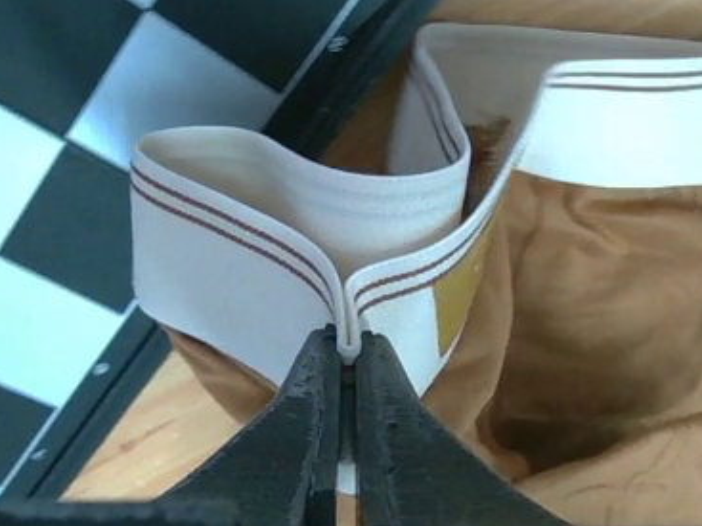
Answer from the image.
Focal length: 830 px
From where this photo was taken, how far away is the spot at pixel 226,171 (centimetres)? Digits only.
16
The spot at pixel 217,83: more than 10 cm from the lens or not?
yes
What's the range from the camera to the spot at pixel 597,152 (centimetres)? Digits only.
21
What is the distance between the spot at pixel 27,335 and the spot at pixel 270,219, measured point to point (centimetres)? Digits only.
10
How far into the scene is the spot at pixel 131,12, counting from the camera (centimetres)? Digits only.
18
